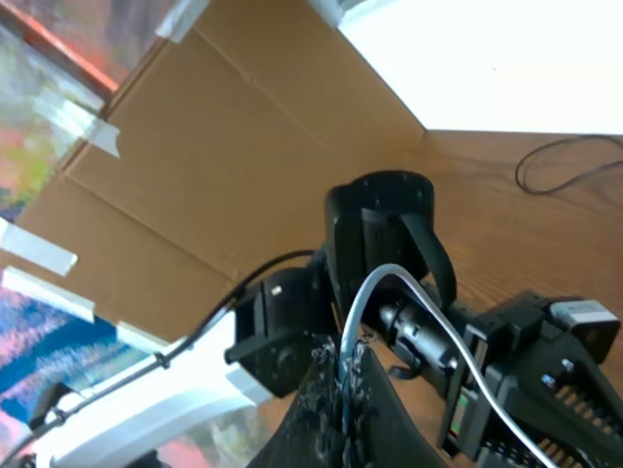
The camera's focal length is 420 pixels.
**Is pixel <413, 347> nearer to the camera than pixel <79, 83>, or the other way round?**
pixel <413, 347>

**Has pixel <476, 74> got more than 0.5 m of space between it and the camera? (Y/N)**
Y

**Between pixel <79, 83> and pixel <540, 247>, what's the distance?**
0.862 m

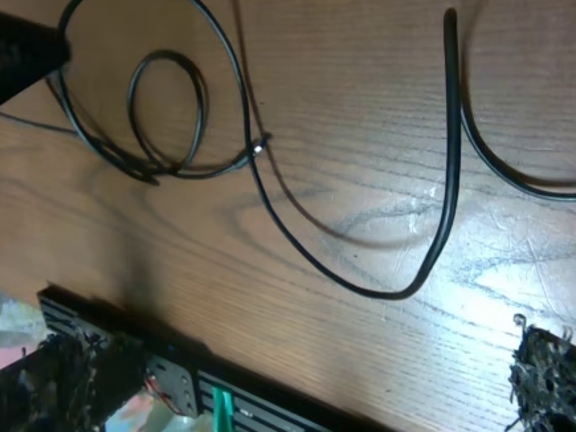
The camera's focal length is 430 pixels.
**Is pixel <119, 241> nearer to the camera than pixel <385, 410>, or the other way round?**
pixel <385, 410>

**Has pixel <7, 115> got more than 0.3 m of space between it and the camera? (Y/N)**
Y

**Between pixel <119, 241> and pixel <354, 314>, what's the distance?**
0.277 m

